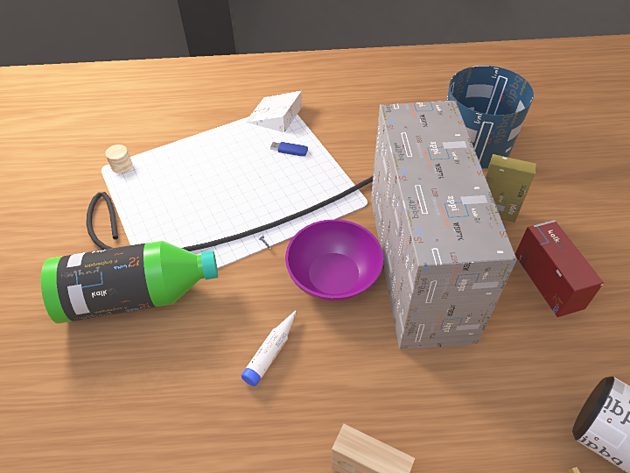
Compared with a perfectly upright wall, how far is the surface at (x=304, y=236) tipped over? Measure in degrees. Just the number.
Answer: 20
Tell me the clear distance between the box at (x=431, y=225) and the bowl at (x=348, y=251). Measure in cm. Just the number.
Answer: 0.5
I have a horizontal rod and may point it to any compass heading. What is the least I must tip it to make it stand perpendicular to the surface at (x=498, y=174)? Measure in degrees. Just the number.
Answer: 0
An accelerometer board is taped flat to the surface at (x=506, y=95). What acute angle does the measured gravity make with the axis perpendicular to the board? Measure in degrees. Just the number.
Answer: 88
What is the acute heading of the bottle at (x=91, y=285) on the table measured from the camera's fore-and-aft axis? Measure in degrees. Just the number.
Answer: 80
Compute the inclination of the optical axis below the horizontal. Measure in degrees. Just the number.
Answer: 51
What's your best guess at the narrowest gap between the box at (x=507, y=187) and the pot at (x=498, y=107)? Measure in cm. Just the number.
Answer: 6.1
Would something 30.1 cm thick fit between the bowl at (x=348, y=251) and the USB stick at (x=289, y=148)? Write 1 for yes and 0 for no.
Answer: 0
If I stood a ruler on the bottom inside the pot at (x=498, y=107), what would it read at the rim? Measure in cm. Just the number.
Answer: 8.7
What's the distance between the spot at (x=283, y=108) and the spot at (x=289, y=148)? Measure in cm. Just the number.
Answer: 7.1
